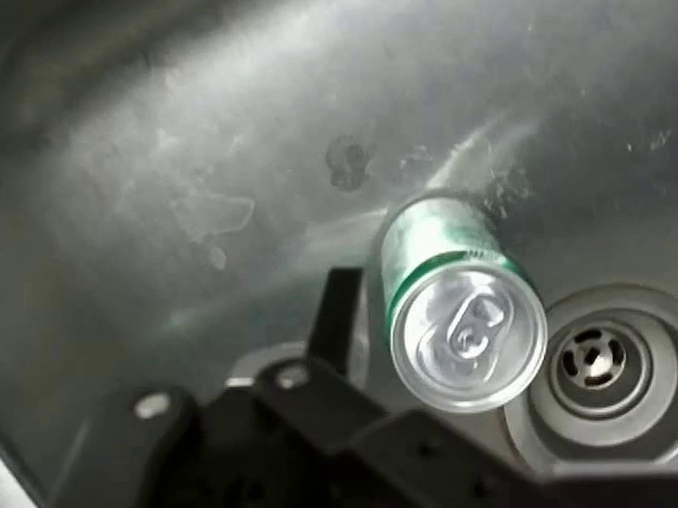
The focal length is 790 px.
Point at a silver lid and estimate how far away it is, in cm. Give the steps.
Pixel: (468, 335)
Edge pixels: (468, 261), (468, 412)
Span in the image = 412 - 261 = 151 px
True span ≈ 4.6 cm
Depth = focal length * true span / span in the image = 790 * 4.6 / 151 = 24.1 cm
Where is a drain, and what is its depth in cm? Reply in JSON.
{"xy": [626, 403], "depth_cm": 39.8}
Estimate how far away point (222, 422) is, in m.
0.110
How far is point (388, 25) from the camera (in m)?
0.345
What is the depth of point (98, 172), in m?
0.349
